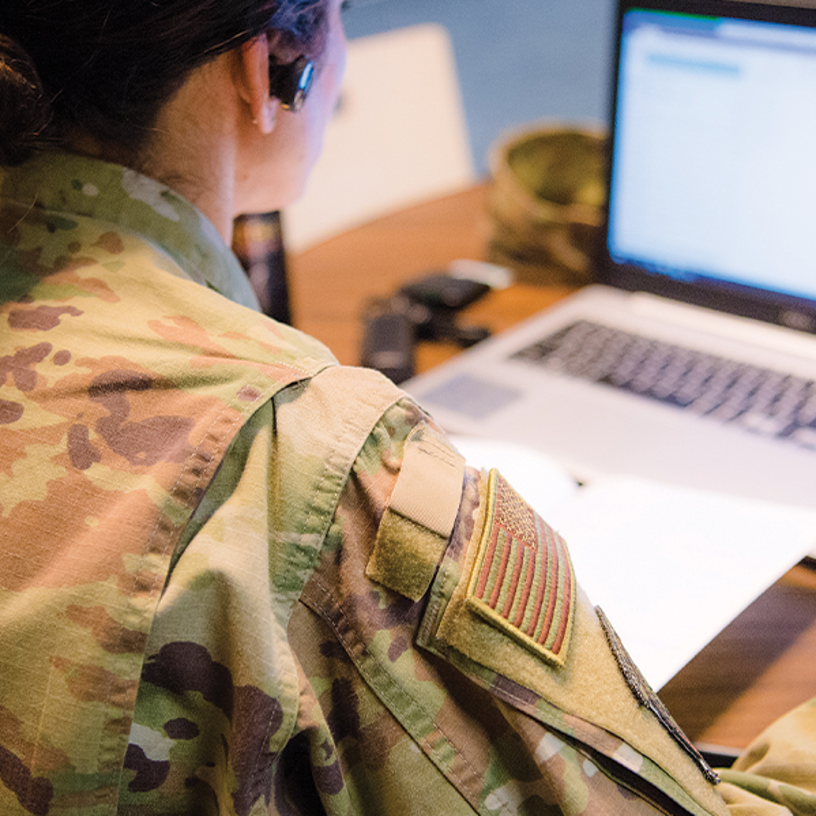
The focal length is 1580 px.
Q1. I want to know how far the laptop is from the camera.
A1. It's 43.2 in away.

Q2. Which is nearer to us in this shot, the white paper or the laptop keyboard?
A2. The white paper sits closer.

